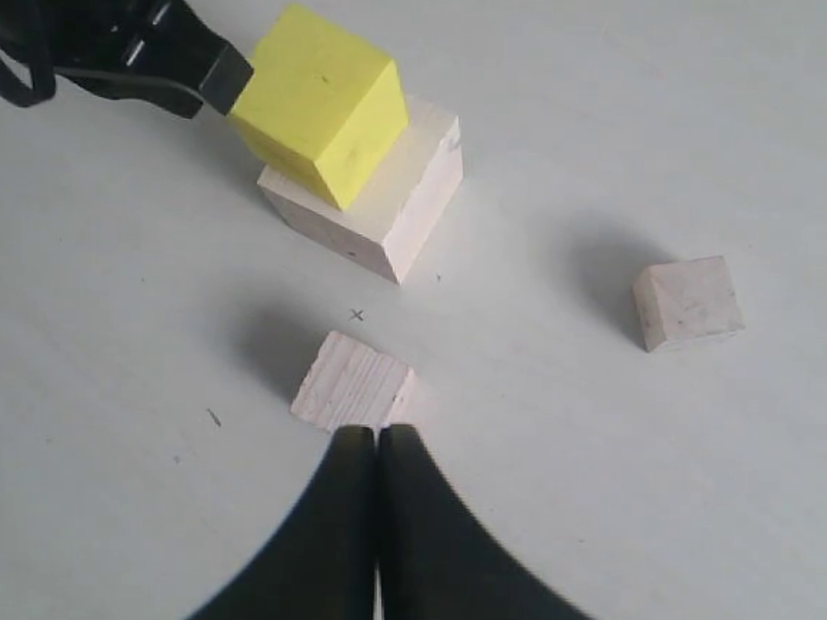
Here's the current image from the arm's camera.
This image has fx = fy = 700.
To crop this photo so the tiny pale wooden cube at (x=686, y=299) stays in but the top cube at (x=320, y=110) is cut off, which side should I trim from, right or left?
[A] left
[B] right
A
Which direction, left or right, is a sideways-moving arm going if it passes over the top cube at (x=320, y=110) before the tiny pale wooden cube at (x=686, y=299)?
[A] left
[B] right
B
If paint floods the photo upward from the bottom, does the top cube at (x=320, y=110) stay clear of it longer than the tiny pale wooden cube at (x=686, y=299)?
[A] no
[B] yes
B
